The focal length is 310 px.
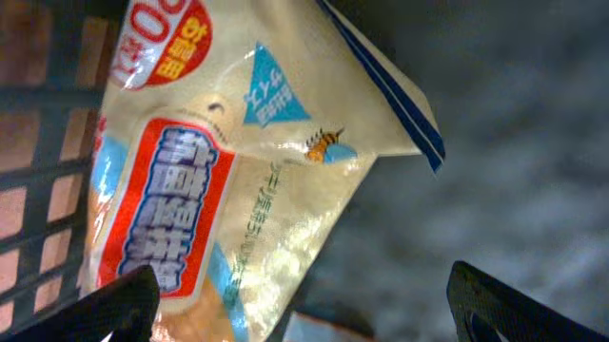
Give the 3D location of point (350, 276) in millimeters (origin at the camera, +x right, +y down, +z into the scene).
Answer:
(25, 59, 172)

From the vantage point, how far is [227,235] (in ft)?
0.462

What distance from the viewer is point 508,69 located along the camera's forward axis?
12.2 cm

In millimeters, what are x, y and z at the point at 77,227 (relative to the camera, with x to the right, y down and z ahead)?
(-112, 28, 150)

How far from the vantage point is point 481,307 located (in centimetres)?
7.7

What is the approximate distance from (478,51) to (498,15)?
14 millimetres

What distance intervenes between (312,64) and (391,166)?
6.8 cm

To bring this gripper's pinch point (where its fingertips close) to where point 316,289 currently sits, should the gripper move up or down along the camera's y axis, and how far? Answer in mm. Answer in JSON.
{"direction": "down", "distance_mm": 36}

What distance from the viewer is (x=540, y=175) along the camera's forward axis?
0.132 meters

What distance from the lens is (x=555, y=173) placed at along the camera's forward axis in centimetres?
13.0

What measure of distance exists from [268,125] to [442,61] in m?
0.077

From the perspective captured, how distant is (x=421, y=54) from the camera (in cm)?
12.8

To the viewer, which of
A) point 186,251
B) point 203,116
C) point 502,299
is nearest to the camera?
point 502,299

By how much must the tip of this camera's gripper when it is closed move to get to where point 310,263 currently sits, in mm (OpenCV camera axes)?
(4, 14, 64)

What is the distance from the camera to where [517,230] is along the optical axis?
14.1 centimetres

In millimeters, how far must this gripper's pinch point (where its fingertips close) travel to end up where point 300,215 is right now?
48

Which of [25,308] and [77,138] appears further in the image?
[25,308]

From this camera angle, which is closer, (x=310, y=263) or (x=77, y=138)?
(x=77, y=138)

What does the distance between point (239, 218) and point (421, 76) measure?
0.329 feet

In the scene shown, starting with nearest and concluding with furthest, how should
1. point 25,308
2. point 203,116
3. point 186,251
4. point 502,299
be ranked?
point 502,299, point 203,116, point 186,251, point 25,308

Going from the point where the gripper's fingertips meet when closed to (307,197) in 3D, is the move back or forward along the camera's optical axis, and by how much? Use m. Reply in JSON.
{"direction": "forward", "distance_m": 0.043}

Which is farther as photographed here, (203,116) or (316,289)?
(316,289)

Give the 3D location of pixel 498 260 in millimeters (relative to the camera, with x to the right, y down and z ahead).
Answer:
(93, 43, 148)

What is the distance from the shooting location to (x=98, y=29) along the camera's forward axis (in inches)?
4.16

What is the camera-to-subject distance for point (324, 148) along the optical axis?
0.108 meters

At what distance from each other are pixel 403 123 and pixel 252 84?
55mm

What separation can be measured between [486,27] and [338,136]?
0.075 metres
